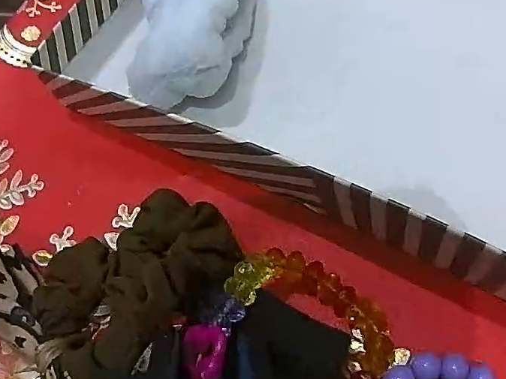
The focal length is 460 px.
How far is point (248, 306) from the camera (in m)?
0.129
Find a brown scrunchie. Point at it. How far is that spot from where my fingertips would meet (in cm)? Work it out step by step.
Where the fingertips would meet: pixel (202, 352), depth ≈ 12.9 cm
Brown scrunchie: pixel (179, 248), depth ≈ 15.1 cm
Forward = object depth - fingertip depth = 15.1 - 12.9 = 2.2 cm
Right of the fingertips ≈ -0.8 cm
Down from the fingertips ≈ -2.9 cm
Straight-line distance = sqrt(forward^2 + right^2 + down^2) = sqrt(2.2^2 + (-0.8)^2 + (-2.9)^2) = 3.7 cm
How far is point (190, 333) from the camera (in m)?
0.116
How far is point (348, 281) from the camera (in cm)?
14.4
